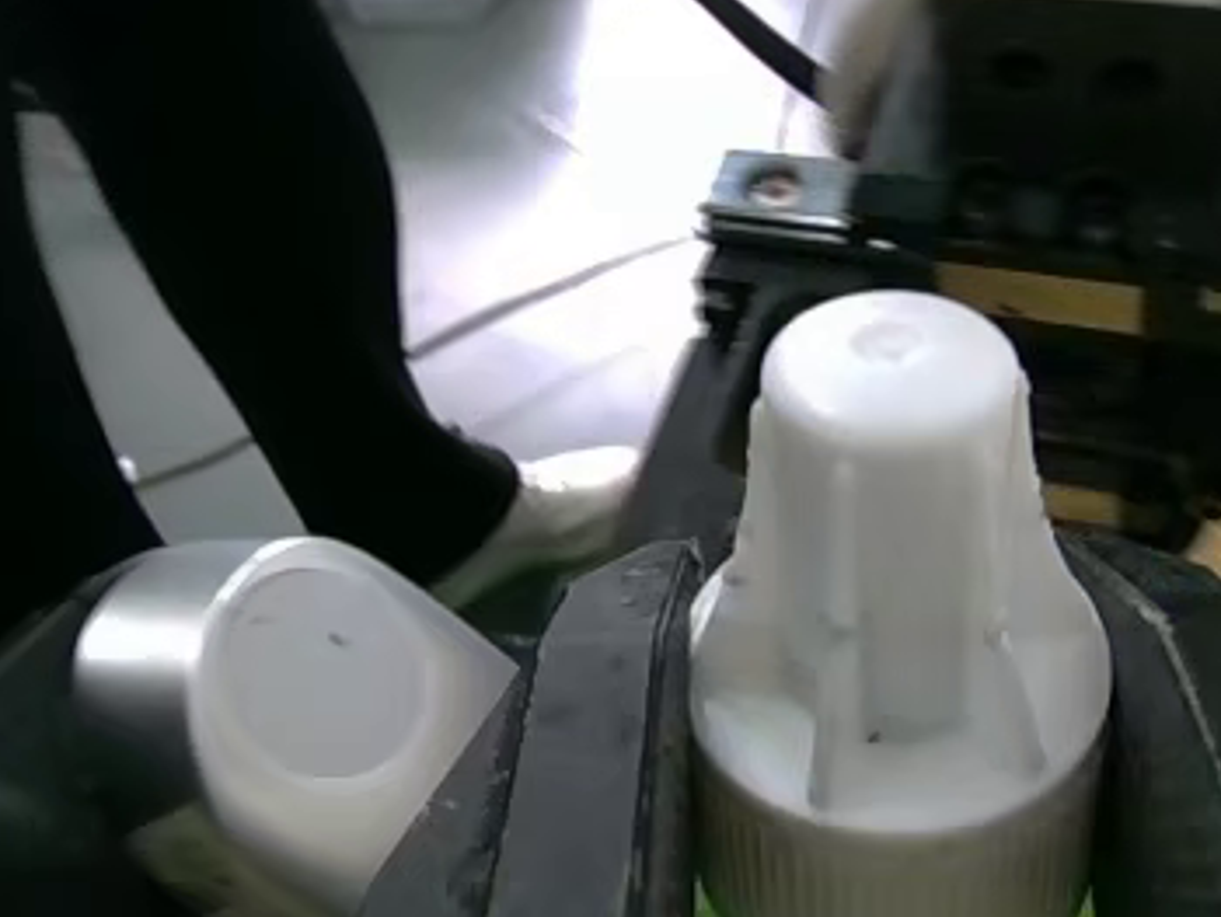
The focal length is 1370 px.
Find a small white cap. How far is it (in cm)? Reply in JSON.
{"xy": [894, 636], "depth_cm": 7.5}
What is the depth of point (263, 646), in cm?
27.6
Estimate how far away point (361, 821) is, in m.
0.280
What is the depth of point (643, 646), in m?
0.078
